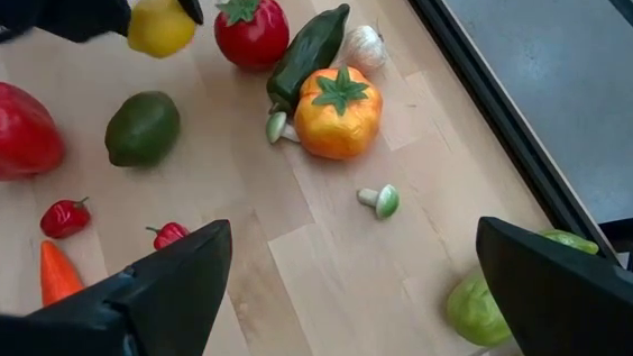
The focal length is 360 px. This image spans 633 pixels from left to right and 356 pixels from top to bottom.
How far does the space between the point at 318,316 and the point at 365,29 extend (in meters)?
0.27

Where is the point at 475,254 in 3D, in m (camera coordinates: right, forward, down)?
(0.142, 0.326, 0.068)

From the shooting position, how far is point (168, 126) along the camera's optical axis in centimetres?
33.5

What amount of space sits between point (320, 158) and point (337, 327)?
152 mm

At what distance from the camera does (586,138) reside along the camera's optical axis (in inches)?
49.90

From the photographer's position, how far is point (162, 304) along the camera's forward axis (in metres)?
0.07

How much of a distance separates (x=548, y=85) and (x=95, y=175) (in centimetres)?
148.4

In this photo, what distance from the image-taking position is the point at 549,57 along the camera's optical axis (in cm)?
135.6

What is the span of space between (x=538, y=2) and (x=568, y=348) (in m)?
1.74

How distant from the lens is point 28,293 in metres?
0.33

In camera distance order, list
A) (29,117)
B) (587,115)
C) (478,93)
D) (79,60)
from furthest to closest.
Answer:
(587,115) → (79,60) → (478,93) → (29,117)

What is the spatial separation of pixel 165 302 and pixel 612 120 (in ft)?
5.38

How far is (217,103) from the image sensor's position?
37.4 cm

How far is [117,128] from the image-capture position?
32.0 cm

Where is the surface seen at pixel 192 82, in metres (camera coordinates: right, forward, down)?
(-0.130, 0.381, -0.100)

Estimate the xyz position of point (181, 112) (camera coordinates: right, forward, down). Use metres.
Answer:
(-0.138, 0.372, -0.066)

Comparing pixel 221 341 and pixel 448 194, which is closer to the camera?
pixel 221 341

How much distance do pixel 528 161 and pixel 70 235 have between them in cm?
42.7

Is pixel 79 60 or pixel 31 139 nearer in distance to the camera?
pixel 31 139

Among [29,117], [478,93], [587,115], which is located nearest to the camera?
[29,117]

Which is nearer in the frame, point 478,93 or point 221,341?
point 221,341

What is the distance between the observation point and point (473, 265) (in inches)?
12.75

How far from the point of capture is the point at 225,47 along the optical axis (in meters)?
0.34
